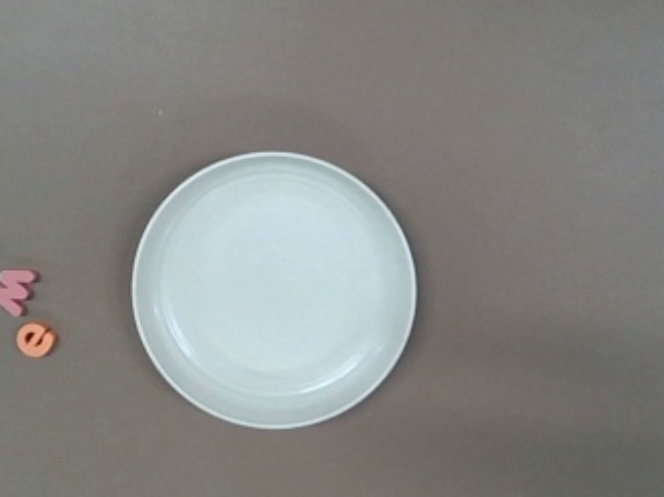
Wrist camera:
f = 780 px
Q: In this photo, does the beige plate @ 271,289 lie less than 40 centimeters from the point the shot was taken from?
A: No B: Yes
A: A
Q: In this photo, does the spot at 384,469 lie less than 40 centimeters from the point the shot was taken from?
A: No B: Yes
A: A
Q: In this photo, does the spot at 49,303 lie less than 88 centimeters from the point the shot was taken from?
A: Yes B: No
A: A
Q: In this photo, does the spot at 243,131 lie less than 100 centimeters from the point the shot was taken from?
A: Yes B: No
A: A
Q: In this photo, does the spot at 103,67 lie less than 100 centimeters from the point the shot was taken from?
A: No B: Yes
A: B
